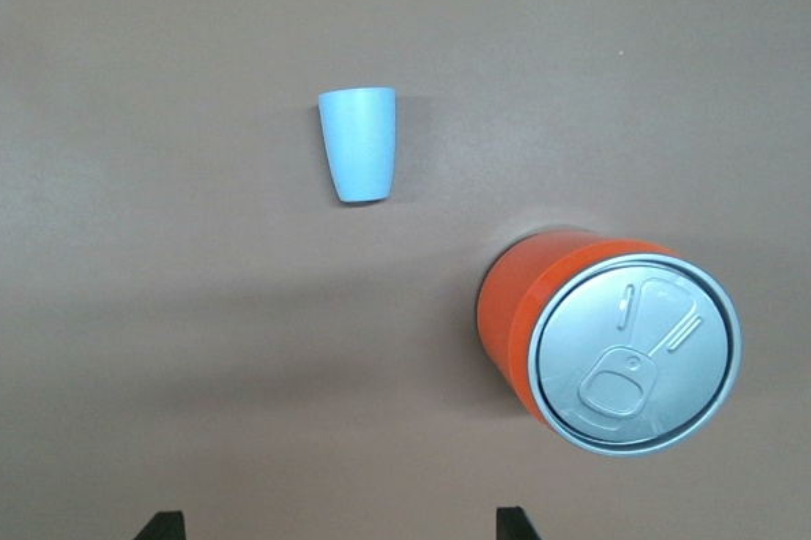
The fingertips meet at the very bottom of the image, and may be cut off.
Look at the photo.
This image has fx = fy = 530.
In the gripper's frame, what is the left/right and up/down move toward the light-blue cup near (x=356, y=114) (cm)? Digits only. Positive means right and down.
-0.5, -22.1
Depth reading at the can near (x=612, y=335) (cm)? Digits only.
41.0
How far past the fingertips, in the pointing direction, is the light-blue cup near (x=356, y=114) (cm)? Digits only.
37.4
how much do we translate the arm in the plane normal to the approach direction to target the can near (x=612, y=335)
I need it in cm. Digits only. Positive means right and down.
19.6, -2.3
